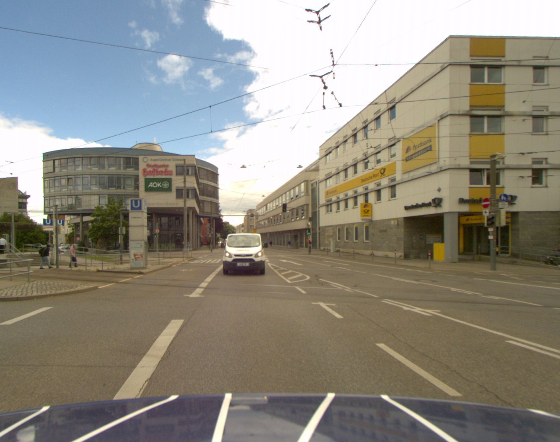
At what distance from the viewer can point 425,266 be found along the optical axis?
2089 cm

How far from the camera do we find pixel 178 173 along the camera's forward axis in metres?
47.8

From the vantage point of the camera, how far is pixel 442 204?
23.1 meters

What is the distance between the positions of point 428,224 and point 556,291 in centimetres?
1632

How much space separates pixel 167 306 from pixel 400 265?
17.6 meters

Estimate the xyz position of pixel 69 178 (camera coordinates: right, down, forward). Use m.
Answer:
(-37.05, -7.58, 48.16)

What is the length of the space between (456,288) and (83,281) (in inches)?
567

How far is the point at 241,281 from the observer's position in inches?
478

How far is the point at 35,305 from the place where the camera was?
6934mm

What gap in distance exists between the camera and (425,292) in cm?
1044

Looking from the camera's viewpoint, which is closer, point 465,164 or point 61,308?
point 61,308

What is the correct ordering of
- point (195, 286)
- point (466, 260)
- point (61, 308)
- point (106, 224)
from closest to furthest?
point (61, 308) → point (195, 286) → point (466, 260) → point (106, 224)

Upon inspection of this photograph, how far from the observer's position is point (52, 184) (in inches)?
1978

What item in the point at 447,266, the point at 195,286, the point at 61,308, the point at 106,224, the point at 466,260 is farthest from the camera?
the point at 106,224

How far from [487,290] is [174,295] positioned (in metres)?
10.4

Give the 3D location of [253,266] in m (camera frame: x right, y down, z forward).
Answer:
(-1.38, 2.14, 14.12)

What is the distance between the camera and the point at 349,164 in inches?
1461

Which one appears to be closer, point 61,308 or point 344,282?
point 61,308

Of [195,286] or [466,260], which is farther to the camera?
[466,260]

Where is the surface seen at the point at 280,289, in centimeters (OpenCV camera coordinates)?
(-9, 232, 1027)

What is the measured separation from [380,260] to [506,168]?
9801 mm

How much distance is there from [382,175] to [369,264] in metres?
10.9

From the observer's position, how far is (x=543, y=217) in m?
23.7
